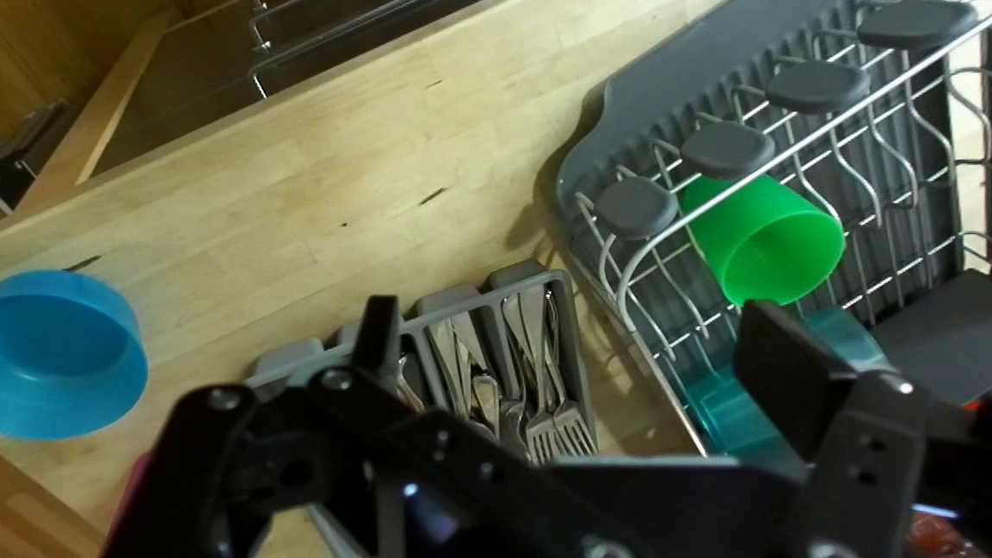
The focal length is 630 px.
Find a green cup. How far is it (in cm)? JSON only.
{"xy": [748, 229], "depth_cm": 37.6}
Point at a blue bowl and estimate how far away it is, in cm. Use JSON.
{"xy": [38, 361], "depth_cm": 44.0}
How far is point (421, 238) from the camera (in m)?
0.469
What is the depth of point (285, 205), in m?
0.429
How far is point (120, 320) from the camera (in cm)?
40.2
